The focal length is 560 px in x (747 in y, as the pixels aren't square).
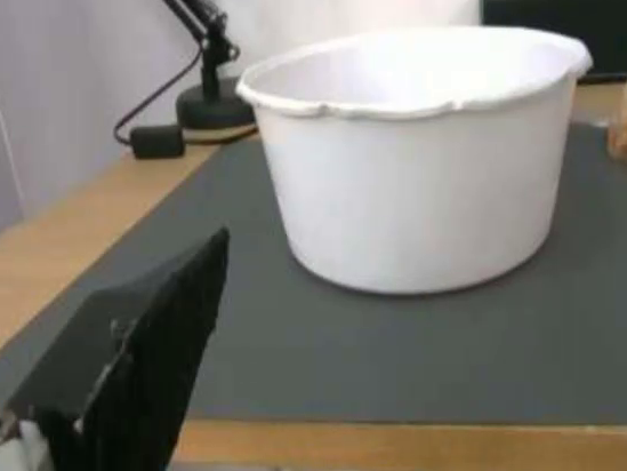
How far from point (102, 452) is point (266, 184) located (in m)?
0.442

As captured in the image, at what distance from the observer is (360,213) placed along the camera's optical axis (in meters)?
0.314

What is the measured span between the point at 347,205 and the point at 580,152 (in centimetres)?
27.2

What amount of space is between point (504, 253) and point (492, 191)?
0.123 feet

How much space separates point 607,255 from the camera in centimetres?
32.8

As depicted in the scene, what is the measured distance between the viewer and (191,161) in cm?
61.7

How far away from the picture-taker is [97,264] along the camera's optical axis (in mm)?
429

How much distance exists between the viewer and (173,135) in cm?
62.9

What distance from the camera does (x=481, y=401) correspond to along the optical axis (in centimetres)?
25.1

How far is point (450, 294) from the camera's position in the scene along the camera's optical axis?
1.061 ft

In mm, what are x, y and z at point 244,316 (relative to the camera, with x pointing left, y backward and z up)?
(39, -341, -37)

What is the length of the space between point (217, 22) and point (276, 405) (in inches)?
21.54

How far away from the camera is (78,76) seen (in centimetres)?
99.7

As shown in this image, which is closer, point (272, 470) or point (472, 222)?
point (472, 222)

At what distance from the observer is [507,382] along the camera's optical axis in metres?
0.257

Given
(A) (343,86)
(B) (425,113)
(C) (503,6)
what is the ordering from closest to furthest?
(B) (425,113) → (A) (343,86) → (C) (503,6)

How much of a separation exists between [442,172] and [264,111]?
111 millimetres

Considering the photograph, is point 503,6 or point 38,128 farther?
point 38,128

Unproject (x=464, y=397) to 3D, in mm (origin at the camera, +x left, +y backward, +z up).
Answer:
(-72, -255, -58)

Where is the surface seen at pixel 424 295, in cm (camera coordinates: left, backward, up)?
(-6.8, -32.8, -2.7)

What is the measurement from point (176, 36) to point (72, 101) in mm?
220

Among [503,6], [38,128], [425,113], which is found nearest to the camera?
[425,113]
